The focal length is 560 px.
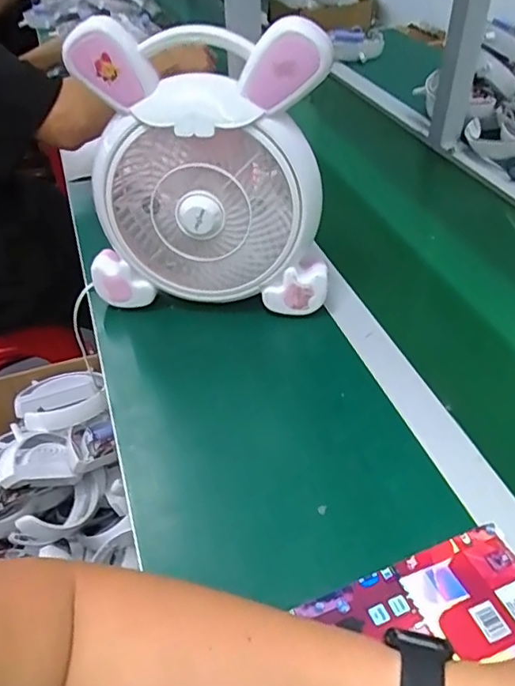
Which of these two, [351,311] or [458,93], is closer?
[351,311]

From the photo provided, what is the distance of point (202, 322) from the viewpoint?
0.61 m

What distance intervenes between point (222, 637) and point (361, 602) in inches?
4.70

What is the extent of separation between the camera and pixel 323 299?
0.59 metres

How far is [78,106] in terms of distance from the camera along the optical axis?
2.368 ft

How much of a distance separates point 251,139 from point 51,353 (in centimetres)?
77.8

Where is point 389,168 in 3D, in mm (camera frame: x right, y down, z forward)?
(217, -287, 920)

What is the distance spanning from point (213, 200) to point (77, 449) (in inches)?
19.07

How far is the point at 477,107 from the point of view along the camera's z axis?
887 millimetres

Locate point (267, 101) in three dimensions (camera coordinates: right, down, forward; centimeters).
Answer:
(0.9, -20.5, 47.3)

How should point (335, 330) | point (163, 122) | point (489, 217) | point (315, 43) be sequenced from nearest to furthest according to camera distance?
point (315, 43) < point (163, 122) < point (335, 330) < point (489, 217)

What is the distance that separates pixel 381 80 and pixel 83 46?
858mm

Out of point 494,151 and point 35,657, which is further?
point 494,151

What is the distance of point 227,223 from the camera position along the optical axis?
53.7 centimetres

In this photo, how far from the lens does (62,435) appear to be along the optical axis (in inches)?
33.01

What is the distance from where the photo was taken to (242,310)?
61.4 centimetres

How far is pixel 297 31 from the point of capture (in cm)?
43.6

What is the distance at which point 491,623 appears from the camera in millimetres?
369

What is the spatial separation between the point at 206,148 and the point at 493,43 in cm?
60.6

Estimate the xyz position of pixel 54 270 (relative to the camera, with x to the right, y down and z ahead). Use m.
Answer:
(-0.413, -0.147, 1.129)

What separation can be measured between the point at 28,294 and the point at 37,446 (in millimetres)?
319

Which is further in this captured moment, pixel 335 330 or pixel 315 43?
pixel 335 330

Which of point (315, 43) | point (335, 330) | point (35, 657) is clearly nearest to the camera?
point (35, 657)
